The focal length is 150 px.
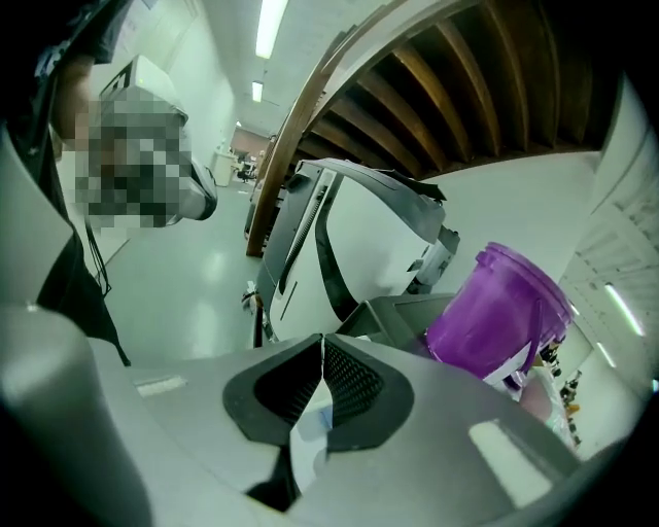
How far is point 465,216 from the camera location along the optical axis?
1070 millimetres

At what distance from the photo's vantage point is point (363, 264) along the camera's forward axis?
1.481 ft

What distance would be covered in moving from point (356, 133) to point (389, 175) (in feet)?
3.259

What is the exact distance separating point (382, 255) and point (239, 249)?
5.285ft

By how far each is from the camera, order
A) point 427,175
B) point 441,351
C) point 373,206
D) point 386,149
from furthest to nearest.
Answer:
1. point 427,175
2. point 386,149
3. point 373,206
4. point 441,351

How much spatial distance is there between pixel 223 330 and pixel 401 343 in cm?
104.9

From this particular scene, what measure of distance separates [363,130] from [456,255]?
129.2 cm

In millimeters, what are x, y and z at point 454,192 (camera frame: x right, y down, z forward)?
(1189, -619, 1150)

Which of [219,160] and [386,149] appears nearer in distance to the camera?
[386,149]

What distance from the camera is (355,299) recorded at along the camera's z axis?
1.585ft

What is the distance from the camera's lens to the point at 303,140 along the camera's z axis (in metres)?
1.189

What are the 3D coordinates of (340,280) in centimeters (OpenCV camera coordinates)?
(4.2, 6.8, 49.0)

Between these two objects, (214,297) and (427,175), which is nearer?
(214,297)

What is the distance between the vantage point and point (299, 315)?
0.598 metres

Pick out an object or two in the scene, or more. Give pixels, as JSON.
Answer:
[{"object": "bucket", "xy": [496, 314]}]

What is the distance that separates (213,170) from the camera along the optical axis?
301.6 centimetres

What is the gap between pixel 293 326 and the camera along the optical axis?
622 mm

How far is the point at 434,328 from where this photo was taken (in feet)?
0.649
